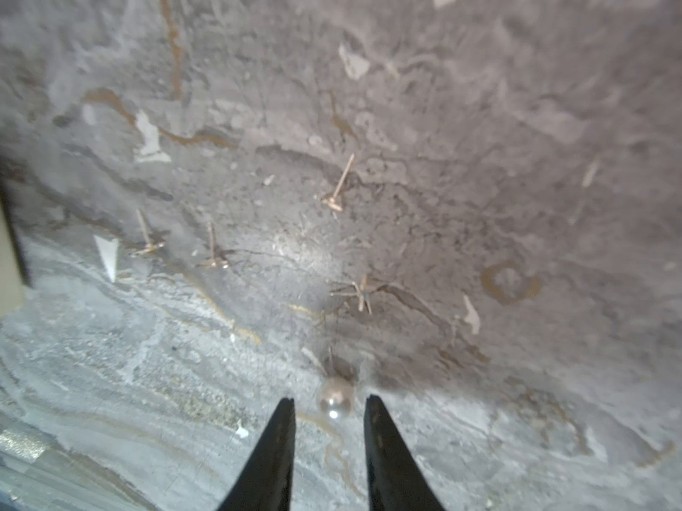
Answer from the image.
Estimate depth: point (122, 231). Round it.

about 10 centimeters

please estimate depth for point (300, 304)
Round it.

about 10 centimeters

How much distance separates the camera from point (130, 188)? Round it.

about 9 centimeters

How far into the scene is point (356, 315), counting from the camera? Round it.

about 9 centimeters

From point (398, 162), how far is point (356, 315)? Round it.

about 5 centimeters

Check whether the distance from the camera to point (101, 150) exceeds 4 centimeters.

yes

